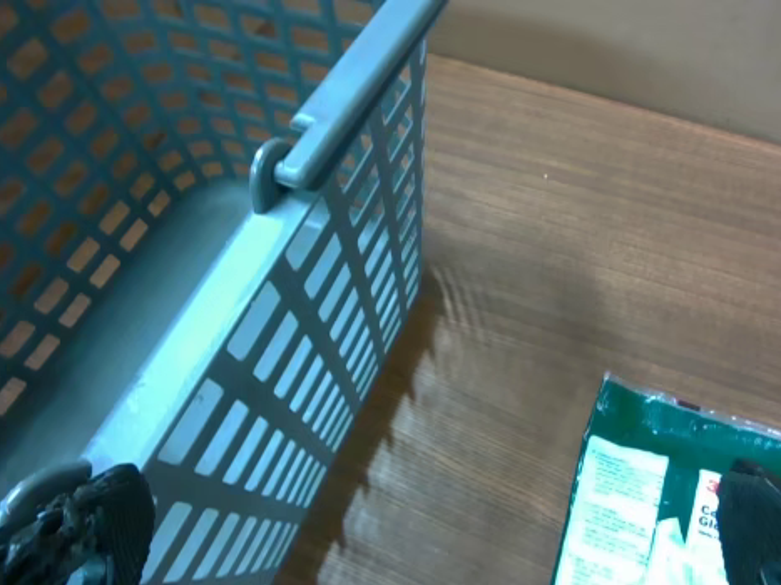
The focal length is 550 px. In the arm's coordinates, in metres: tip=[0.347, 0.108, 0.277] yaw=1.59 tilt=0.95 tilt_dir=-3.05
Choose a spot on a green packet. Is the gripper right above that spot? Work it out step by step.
Green packet: at (663, 445)
Going straight down, the gripper lands at: (477, 566)
Error right in the image ≈ 0.125 m
Error up in the image ≈ 0.073 m
Image right, in the arm's axes = (cos(yaw), sin(yaw)) = (cos(1.59), sin(1.59)) = (-0.019, 1.000)
Image up, in the arm's axes = (-sin(yaw), cos(yaw)) = (-1.000, -0.019)
Move = error right * image right + error up * image up = 0.125 * (-0.019, 1.000) + 0.073 * (-1.000, -0.019) = (-0.075, 0.124) m
Target = tip + move = (0.347, 0.108) + (-0.075, 0.124) = (0.272, 0.232) m
Length of the move = sqrt((-0.075)^2 + 0.124^2) = 0.145 m
Lined up (within 0.02 m)? 0.145 >= 0.02, so no
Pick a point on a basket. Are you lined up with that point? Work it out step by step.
Basket: at (161, 157)
Going straight down, the gripper lands at: (477, 566)
Error right in the image ≈ -0.245 m
Error up in the image ≈ 0.292 m
Image right, in the arm's axes = (cos(yaw), sin(yaw)) = (cos(1.59), sin(1.59)) = (-0.019, 1.000)
Image up, in the arm's axes = (-sin(yaw), cos(yaw)) = (-1.000, -0.019)
Move = error right * image right + error up * image up = -0.245 * (-0.019, 1.000) + 0.292 * (-1.000, -0.019) = (-0.287, -0.251) m
Target = tip + move = (0.347, 0.108) + (-0.287, -0.251) = (0.060, -0.143) m
Length of the move = sqrt((-0.287)^2 + (-0.251)^2) = 0.381 m
Lined up (within 0.02 m)? 0.381 >= 0.02, so no
